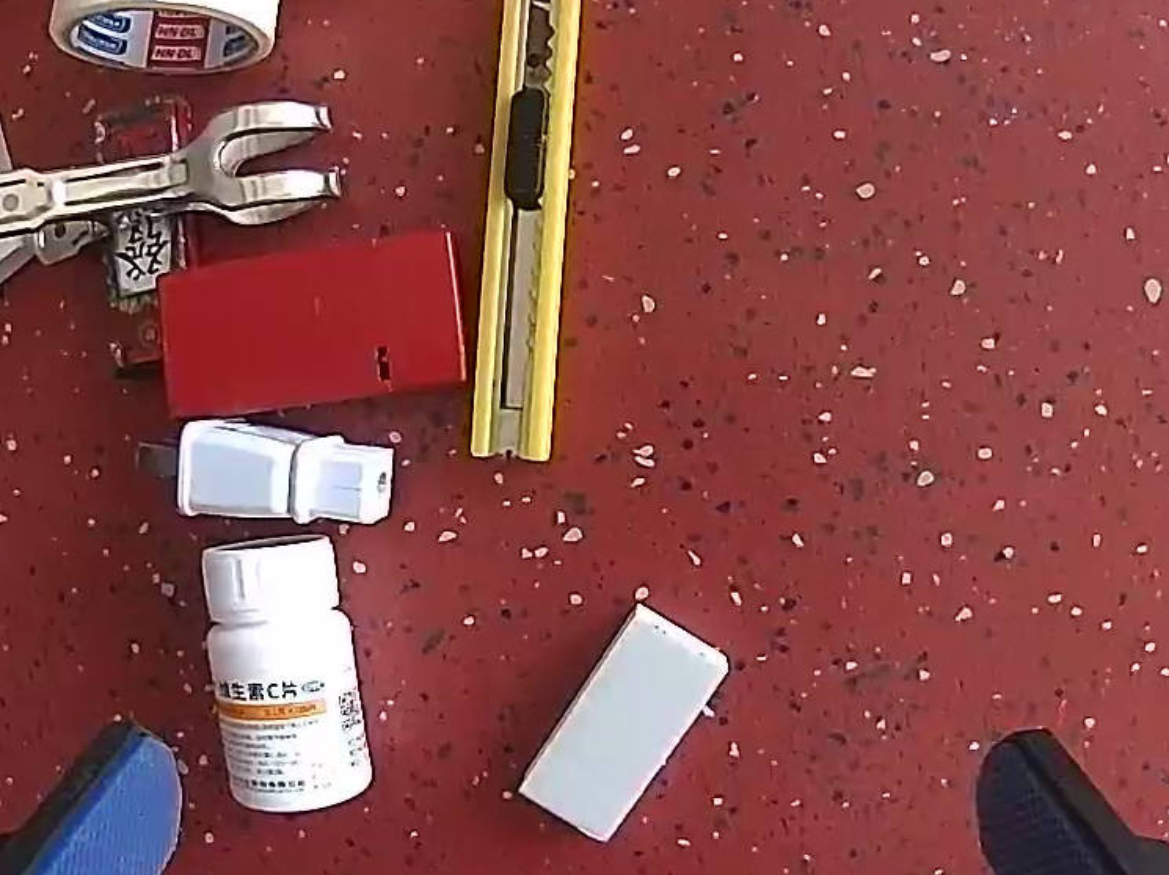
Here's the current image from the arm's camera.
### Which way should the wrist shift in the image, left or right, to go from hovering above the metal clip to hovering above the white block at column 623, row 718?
Right.

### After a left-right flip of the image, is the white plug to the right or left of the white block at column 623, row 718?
Right.

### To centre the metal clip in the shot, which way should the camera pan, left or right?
Left.

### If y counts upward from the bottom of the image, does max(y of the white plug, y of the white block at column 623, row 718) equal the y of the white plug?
Yes.

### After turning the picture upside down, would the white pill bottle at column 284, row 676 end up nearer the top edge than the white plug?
Yes.

